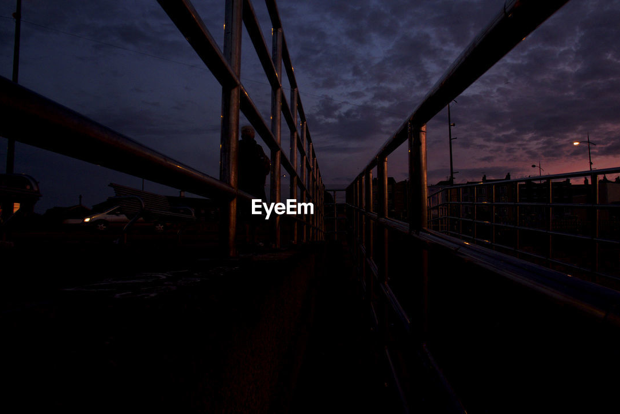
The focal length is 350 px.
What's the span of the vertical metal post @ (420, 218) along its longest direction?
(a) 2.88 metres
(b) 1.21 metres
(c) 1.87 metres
(b)
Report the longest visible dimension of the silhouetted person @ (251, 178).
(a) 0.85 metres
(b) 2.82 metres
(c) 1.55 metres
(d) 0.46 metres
(c)
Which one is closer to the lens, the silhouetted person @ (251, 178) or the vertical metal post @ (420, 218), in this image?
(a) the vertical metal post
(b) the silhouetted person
(a)
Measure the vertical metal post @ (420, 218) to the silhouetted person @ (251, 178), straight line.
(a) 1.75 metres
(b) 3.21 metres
(b)
